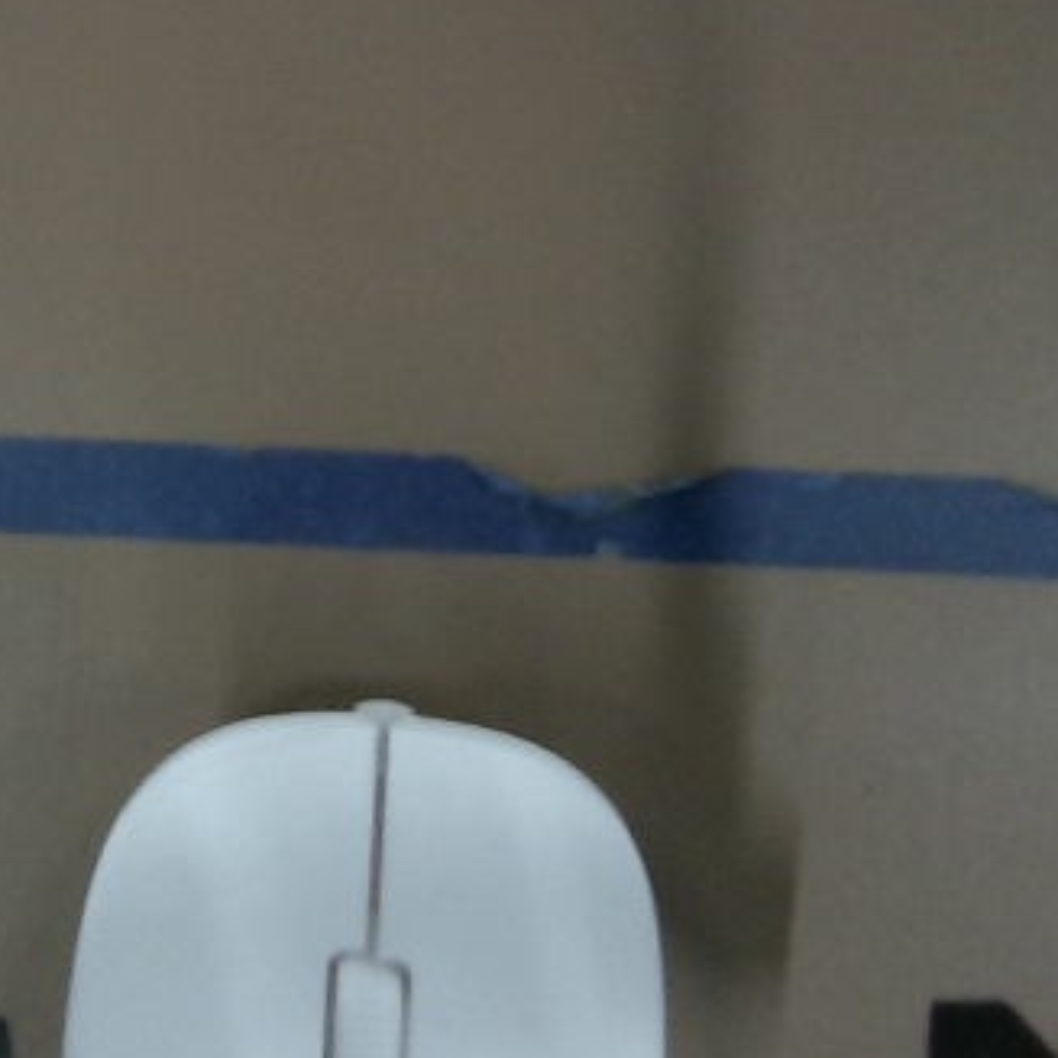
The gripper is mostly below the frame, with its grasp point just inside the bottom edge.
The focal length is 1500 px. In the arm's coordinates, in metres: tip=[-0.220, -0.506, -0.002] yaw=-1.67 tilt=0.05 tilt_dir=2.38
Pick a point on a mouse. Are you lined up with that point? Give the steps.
Mouse: at (367, 1017)
Spot straight below the gripper: (463, 1053)
Gap right in the picture ~ -0.009 m
Gap up in the picture ~ 0.014 m
Picture right, in the arm's axes = (cos(yaw), sin(yaw)) = (cos(-1.67), sin(-1.67)) = (-0.099, -0.995)
Picture up, in the arm's axes = (-sin(yaw), cos(yaw)) = (0.995, -0.099)
Move = gap right * picture right + gap up * picture up = -0.009 * (-0.099, -0.995) + 0.014 * (0.995, -0.099) = (0.015, 0.008) m
New position = tip + move = (-0.220, -0.506) + (0.015, 0.008) = (-0.205, -0.498) m
Distance to move = sqrt(0.015**2 + 0.008**2) = 0.017 m
Lined up (within 0.02 m)? 0.017 < 0.02, so yes
